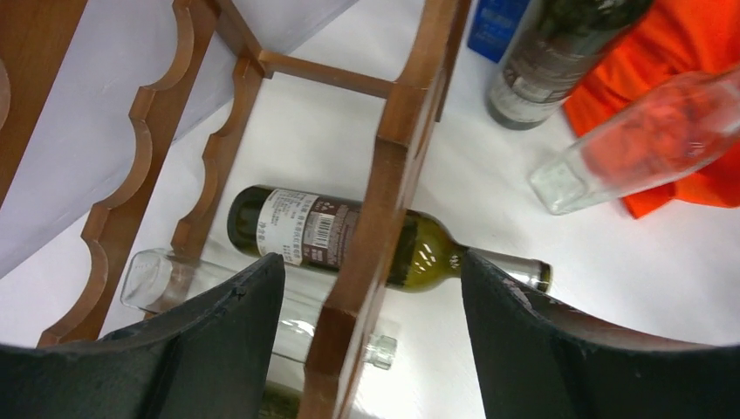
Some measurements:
Which side of the image has the orange cloth at pixel (684,38) in it, right or left?
Answer:
right
To move the wine rack at pixel (207,17) away from the middle of the image, do I slide it right or left?
Answer:
left
Looking at a transparency of this image from its reverse side, is the wine rack at pixel (207,17) to the left or right?
Answer:
right
